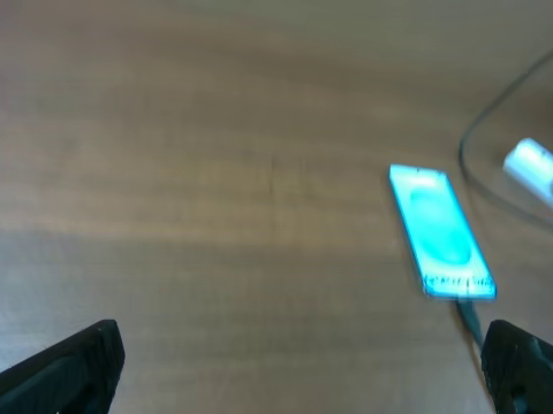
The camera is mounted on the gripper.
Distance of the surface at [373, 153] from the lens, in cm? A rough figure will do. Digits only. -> 40
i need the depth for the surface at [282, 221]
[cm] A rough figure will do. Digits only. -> 31
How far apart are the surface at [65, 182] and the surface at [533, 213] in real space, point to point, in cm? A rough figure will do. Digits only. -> 46
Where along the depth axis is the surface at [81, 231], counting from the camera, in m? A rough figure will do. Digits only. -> 0.27
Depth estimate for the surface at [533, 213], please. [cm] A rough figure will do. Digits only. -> 40
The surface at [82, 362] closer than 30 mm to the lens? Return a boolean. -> False
